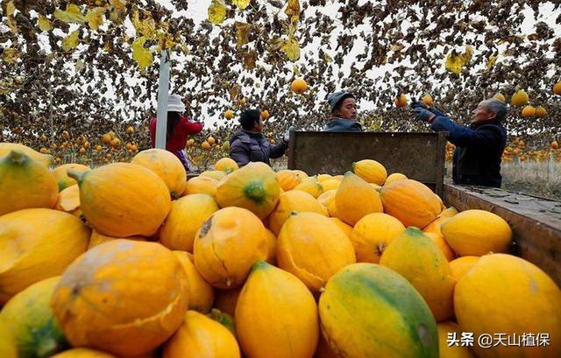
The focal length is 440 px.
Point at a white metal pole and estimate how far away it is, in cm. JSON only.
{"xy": [162, 100], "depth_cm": 338.8}
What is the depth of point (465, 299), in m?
1.160
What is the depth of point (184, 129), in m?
3.686
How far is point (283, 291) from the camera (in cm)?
115.3
